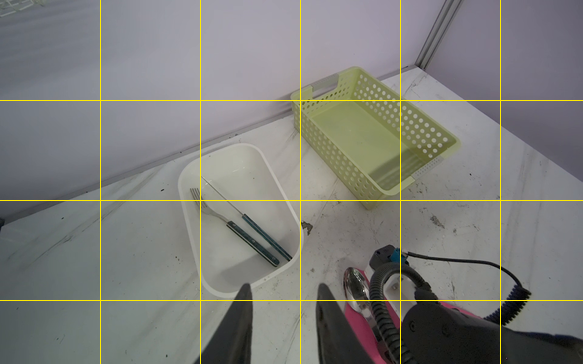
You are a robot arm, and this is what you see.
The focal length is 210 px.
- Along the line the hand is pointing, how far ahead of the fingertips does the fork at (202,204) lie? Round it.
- about 28 cm
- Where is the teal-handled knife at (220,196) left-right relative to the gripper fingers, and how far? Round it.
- left 13 cm
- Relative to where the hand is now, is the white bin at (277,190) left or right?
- left
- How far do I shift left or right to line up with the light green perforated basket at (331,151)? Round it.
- right 10 cm
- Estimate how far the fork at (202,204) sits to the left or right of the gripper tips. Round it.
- left 16 cm
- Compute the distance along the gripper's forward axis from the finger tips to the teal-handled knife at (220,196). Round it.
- about 30 cm
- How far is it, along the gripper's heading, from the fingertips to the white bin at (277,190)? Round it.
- about 26 cm
